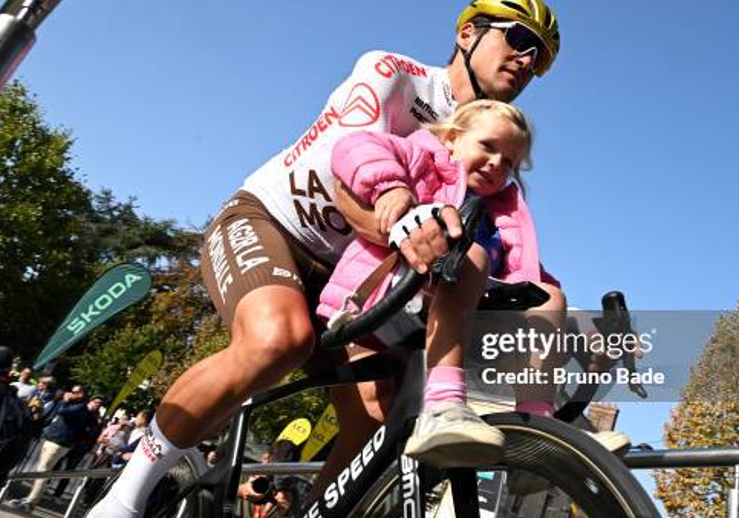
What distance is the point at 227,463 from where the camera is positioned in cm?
255

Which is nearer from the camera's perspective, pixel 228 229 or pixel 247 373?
pixel 247 373

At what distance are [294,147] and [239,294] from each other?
0.61m

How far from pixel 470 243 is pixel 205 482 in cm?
135

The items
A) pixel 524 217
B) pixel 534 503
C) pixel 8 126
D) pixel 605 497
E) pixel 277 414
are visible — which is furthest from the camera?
pixel 8 126

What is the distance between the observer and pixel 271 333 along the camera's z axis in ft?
7.05

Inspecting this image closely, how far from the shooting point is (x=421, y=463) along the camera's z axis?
6.53 feet

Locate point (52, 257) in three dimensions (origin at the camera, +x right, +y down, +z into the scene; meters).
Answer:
(-16.74, -0.09, 42.41)

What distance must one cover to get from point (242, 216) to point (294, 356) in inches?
25.7

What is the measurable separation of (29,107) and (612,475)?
4468 cm

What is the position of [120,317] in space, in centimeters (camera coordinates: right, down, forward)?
(-1544, 359, 4967)

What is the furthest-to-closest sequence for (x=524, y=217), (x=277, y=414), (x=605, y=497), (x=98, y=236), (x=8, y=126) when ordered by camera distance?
1. (x=98, y=236)
2. (x=8, y=126)
3. (x=277, y=414)
4. (x=524, y=217)
5. (x=605, y=497)

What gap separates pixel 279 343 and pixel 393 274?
0.40 metres

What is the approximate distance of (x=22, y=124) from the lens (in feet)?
134

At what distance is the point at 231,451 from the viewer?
255 centimetres

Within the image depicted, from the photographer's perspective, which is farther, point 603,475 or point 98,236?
point 98,236

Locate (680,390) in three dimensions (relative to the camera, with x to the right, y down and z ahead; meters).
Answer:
(0.83, 0.35, 2.12)

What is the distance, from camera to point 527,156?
2.40 meters

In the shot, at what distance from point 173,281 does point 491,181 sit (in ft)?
131

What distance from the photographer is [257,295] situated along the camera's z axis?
2258 mm

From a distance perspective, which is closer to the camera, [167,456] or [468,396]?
[468,396]

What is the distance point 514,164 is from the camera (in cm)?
236

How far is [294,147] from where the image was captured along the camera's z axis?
8.87 feet
